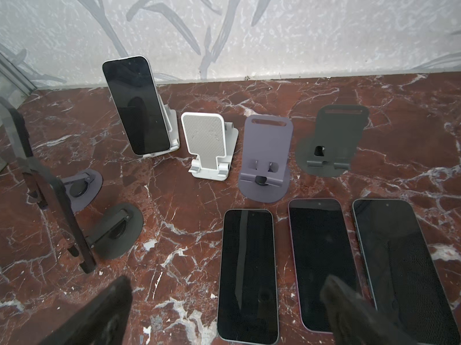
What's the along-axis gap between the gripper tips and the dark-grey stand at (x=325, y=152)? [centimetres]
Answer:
19.7 cm more.
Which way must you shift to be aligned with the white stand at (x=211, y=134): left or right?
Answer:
Left, I think.
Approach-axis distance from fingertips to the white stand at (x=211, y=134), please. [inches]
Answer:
8.7 in from the fingertips.
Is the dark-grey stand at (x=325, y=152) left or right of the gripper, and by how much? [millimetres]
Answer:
Roughly 146 mm right.
